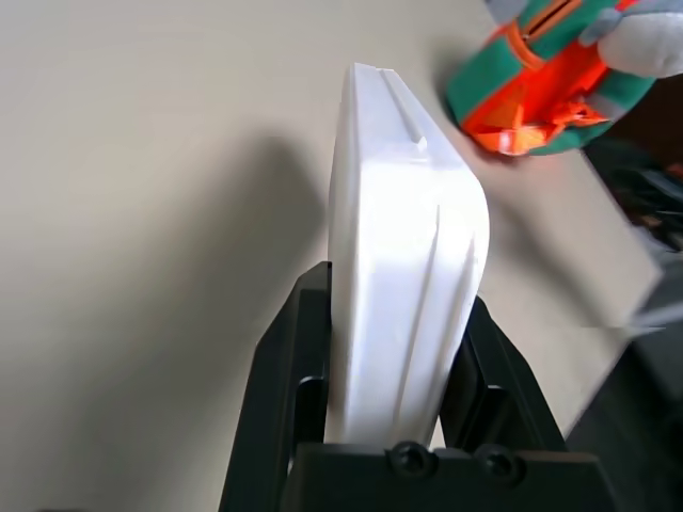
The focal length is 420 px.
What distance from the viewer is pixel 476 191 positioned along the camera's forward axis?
0.079 metres

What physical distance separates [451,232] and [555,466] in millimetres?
40

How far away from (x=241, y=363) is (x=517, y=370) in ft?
0.541

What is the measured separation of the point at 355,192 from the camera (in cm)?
7.7

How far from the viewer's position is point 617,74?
387 millimetres

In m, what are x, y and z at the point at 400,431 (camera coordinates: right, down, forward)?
(0.014, 0.041, 0.098)

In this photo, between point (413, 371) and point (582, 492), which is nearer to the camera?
point (582, 492)

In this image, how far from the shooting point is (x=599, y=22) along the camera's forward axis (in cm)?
34.0

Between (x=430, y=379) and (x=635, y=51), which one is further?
(x=635, y=51)

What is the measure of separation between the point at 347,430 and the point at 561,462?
47 millimetres

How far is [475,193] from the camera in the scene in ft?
0.259

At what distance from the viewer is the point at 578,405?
35.1 centimetres

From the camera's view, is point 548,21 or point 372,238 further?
point 548,21

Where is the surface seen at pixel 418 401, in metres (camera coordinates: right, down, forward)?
(0.017, 0.032, 0.094)

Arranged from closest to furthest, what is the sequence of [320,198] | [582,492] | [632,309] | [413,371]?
1. [582,492]
2. [413,371]
3. [320,198]
4. [632,309]

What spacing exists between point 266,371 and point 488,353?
1.85 inches

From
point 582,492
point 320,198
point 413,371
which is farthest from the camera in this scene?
point 320,198

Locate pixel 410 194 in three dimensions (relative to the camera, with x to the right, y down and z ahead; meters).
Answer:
(0.012, -0.012, 0.077)

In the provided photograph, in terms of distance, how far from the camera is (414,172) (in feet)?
0.260

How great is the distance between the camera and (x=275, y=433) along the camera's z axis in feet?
0.234

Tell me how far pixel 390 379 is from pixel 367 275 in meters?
0.026

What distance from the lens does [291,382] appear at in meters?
0.081

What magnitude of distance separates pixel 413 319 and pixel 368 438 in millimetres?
35
